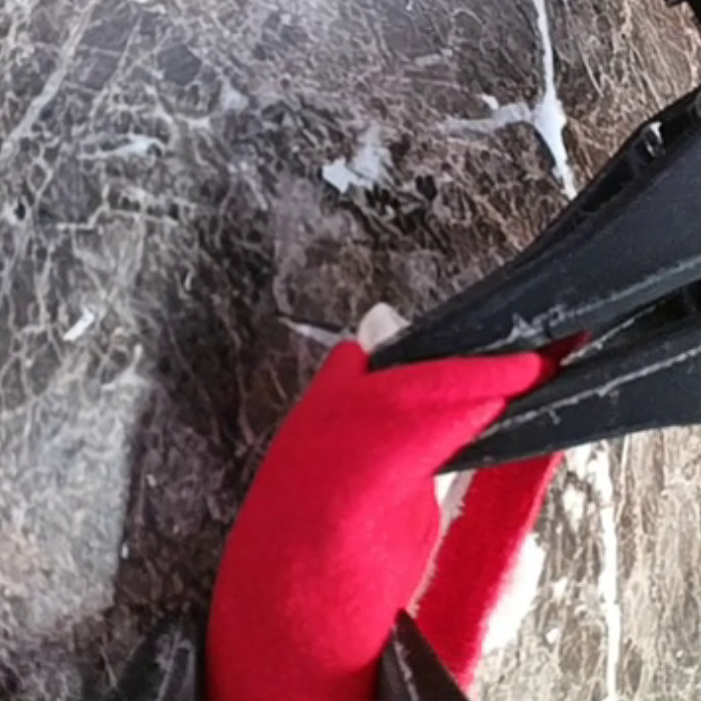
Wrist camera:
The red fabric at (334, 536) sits 2.7cm from the gripper's fingertips.
